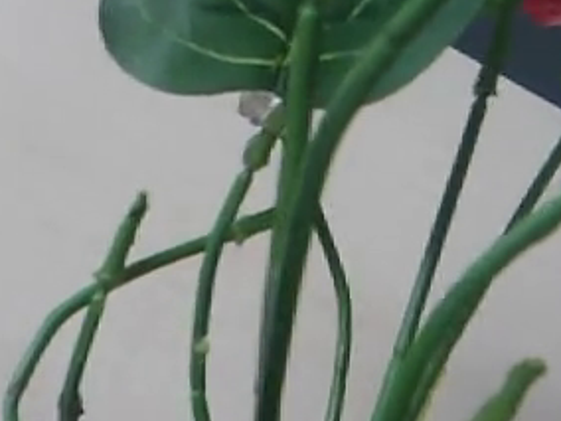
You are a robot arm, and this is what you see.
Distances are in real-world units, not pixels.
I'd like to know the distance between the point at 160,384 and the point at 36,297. 65 mm.
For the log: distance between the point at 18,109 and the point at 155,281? 108 mm.
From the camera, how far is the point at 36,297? 409 mm.
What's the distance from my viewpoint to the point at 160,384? 399 mm.
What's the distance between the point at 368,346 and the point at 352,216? 67 mm.
